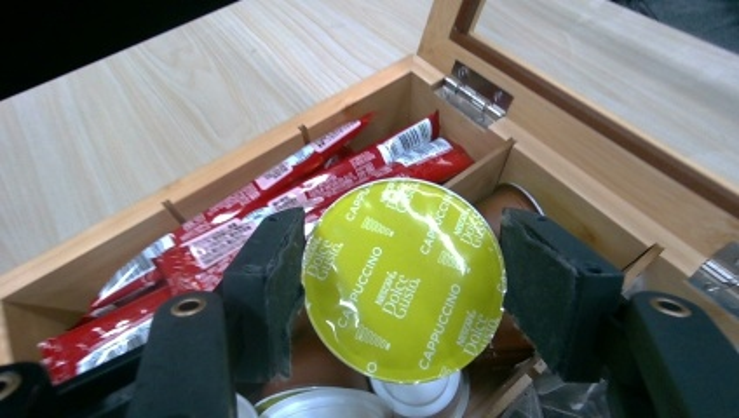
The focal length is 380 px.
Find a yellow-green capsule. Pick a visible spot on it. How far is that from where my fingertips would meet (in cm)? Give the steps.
Where the fingertips would meet: at (398, 230), depth: about 11.2 cm
Yellow-green capsule: at (403, 281), depth: about 8.3 cm
Ahead = object depth - fingertip depth = 8.3 - 11.2 = -2.9 cm
Right of the fingertips: about -0.1 cm
Down from the fingertips: about 0.9 cm
Total distance = sqrt(ahead^2 + right^2 + down^2) = sqrt((-2.9)^2 + (-0.1)^2 + 0.9^2) = 3.0 cm
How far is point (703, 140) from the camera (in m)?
0.261
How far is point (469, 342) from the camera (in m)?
0.082
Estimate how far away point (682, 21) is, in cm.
133.5
